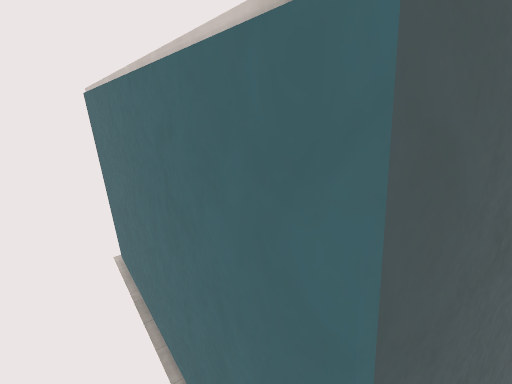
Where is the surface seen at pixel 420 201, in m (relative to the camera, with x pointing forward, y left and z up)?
(0.755, -0.414, -0.024)

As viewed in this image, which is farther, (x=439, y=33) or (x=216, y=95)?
(x=216, y=95)

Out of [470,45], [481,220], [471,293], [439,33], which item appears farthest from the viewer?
[471,293]

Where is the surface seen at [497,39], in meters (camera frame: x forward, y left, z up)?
(0.796, -0.641, 0.405)

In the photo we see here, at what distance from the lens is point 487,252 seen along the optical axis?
1.136 meters

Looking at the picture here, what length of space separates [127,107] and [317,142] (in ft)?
6.347

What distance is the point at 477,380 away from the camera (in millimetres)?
1480

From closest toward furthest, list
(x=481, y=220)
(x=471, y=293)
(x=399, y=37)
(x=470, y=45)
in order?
(x=399, y=37) < (x=470, y=45) < (x=481, y=220) < (x=471, y=293)

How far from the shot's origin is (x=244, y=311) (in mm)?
1269

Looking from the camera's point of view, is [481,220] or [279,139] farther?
[481,220]

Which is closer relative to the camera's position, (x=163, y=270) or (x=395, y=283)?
(x=395, y=283)

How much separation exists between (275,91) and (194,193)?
2.633ft

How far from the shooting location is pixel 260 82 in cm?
81.7

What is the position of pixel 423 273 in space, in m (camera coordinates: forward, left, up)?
(0.859, -0.480, -0.233)

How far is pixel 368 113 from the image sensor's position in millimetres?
567

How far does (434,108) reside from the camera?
27.37 inches

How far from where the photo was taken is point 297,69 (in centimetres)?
69.1

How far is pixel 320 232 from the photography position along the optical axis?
0.754 metres

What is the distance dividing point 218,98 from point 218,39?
0.595ft

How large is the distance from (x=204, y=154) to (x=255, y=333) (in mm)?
764

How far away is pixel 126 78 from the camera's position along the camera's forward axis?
6.675 ft

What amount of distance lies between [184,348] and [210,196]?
1806 mm

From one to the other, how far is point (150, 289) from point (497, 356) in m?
2.990
